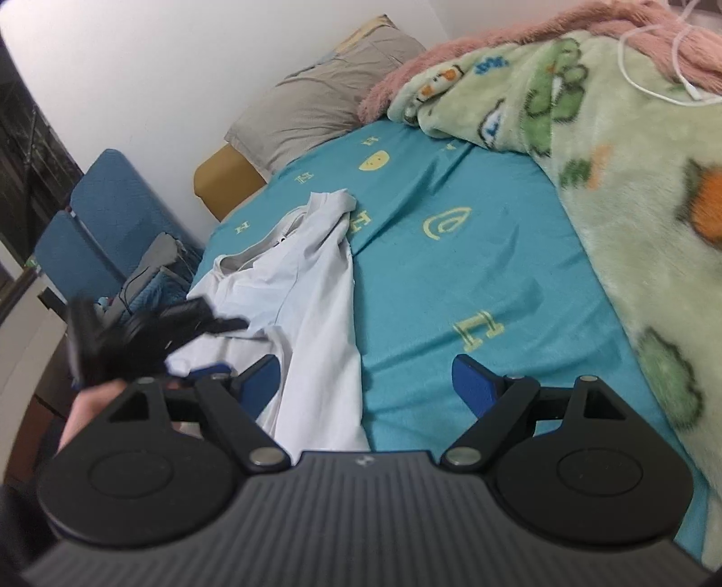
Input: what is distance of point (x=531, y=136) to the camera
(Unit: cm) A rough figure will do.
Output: 36 cm.
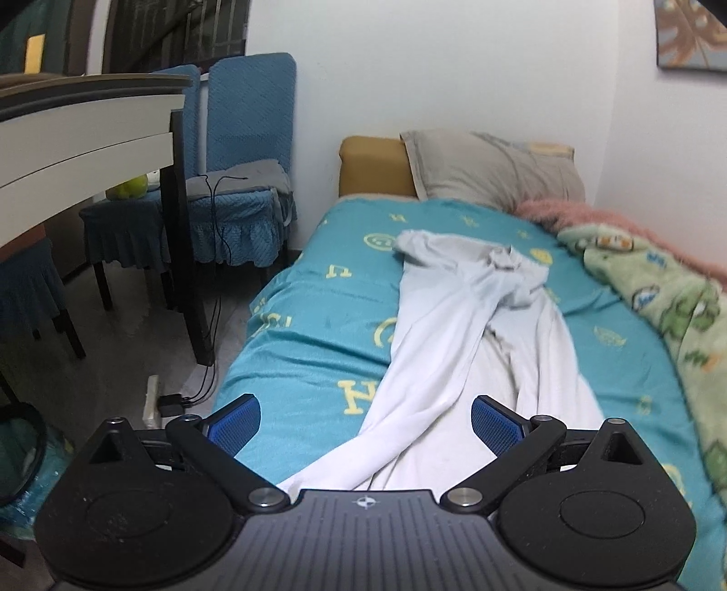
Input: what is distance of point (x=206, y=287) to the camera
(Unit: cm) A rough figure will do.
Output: 118 cm.
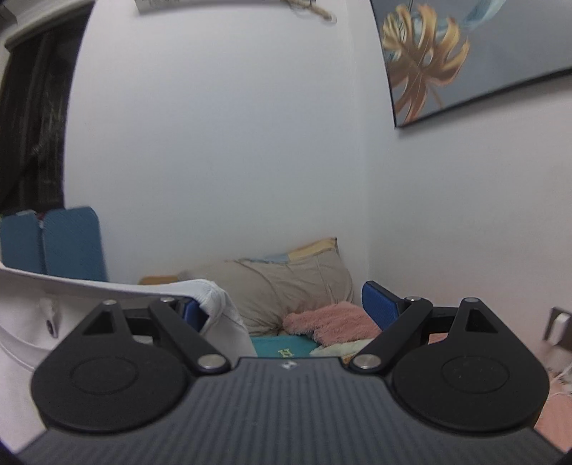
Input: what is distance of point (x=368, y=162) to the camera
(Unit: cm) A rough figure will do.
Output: 124 cm.
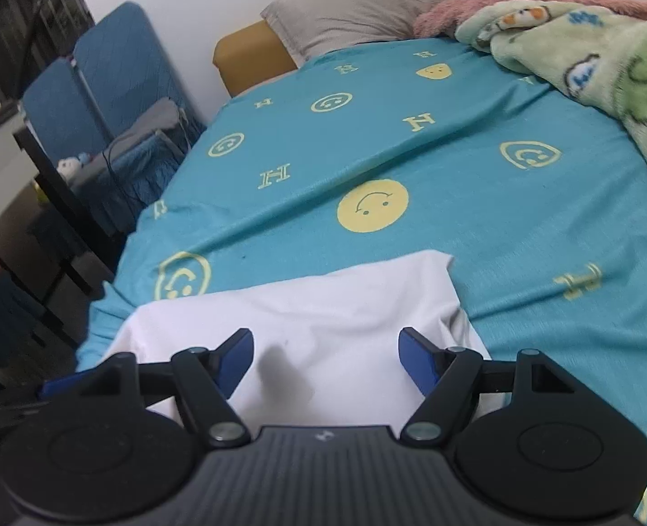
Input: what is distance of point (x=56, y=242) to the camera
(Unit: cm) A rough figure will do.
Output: 99 cm.
